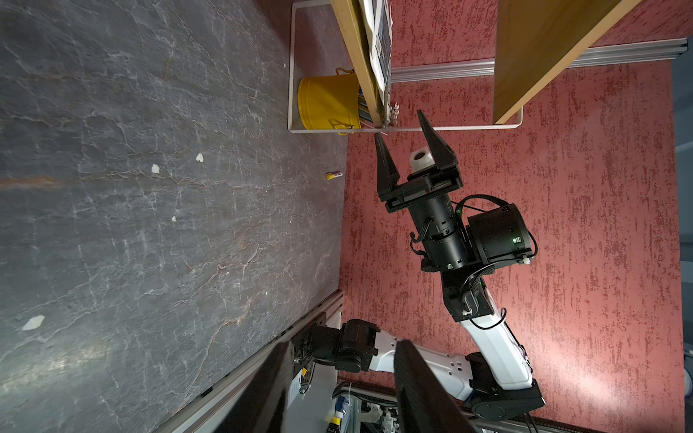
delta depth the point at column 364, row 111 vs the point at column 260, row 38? 9.6 centimetres.
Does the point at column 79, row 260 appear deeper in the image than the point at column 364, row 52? No.
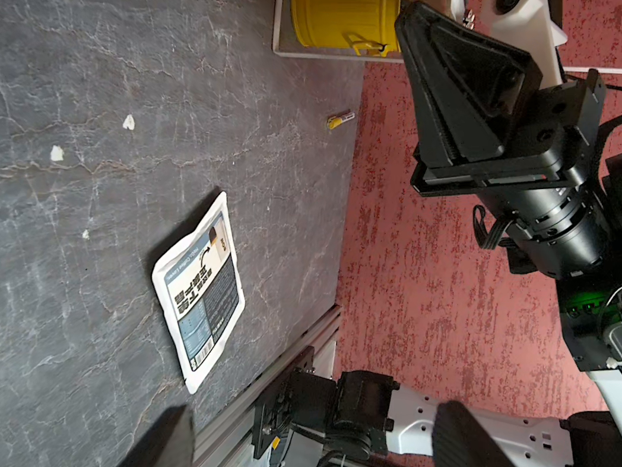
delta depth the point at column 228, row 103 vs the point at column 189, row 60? 5.4 centimetres.
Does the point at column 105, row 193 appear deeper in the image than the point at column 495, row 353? No.
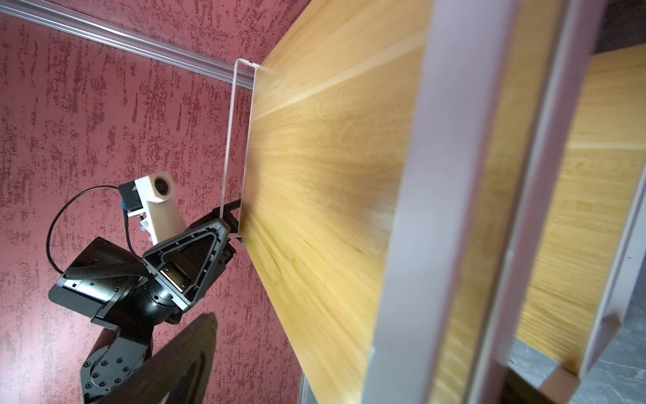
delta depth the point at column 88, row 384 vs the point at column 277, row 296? 8.7 centimetres.
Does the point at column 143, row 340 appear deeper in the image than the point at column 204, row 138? No.
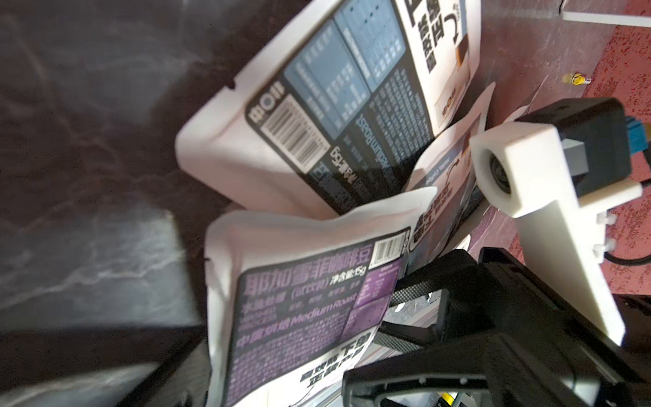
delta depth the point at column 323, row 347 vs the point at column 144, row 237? 4.9 centimetres.
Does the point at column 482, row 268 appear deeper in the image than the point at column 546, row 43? No.
